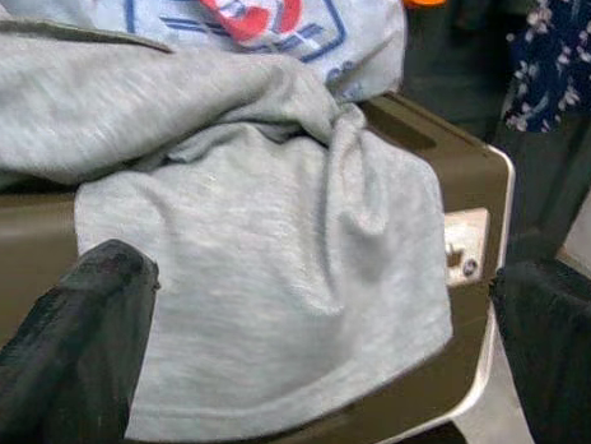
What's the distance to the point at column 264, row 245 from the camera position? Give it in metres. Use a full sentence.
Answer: Along the camera's viewing axis, the point at column 264, row 245 is 0.241 metres out.
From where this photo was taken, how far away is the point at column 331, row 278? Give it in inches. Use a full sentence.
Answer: From where the picture was taken, the point at column 331, row 278 is about 9.8 inches away.
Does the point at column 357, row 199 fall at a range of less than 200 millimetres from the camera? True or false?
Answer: false
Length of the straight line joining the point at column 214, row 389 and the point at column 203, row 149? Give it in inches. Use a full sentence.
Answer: Measured point to point, the point at column 214, row 389 and the point at column 203, row 149 are 4.7 inches apart.
